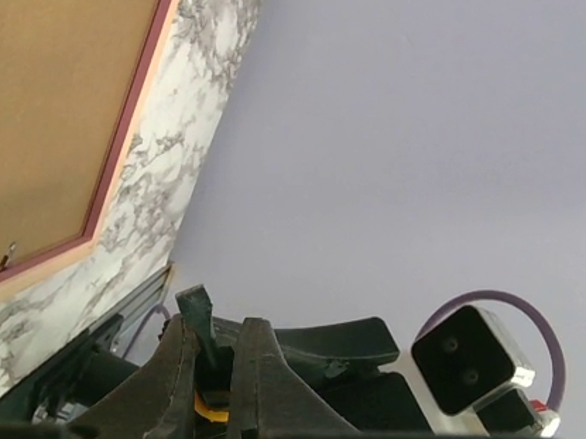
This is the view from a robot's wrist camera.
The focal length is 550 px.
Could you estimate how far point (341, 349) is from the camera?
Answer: 0.237 metres
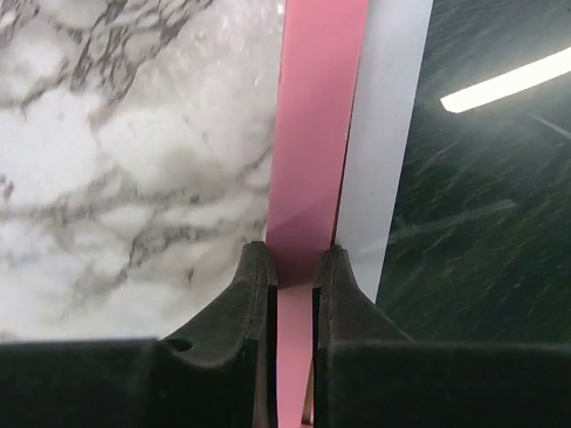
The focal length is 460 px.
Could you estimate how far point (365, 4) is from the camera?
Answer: 0.109 metres
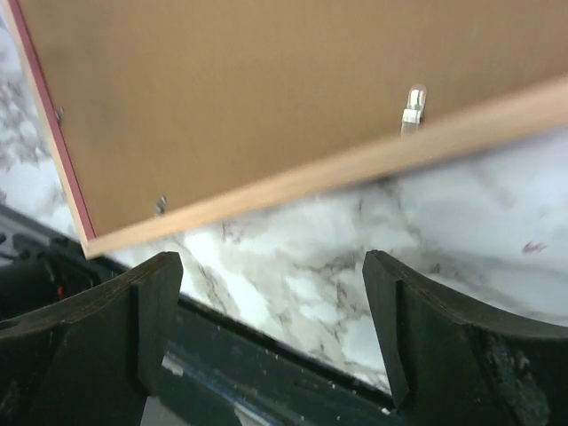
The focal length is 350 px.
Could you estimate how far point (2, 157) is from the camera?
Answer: 0.444 metres
